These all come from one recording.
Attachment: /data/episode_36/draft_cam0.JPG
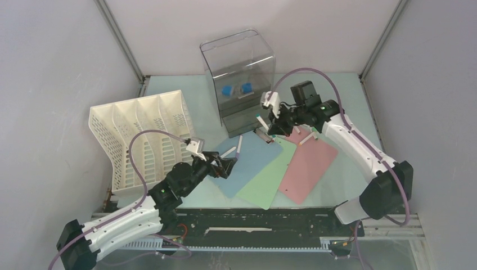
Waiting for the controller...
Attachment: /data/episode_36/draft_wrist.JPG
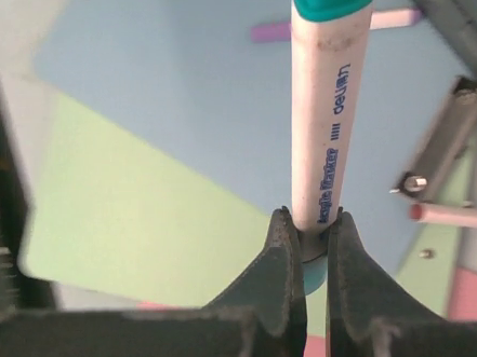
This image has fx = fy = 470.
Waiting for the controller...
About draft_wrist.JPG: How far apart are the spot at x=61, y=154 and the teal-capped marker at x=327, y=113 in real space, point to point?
12.7 in

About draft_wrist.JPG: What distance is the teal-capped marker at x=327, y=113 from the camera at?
3.4 in

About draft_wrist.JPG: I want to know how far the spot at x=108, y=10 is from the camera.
14.4 in

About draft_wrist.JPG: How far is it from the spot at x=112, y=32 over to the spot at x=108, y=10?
0.7 in

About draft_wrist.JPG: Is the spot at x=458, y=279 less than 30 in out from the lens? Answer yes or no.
yes

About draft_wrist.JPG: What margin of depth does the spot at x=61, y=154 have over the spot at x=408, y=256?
2.2 in

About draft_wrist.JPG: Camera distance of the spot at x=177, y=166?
14.0 in

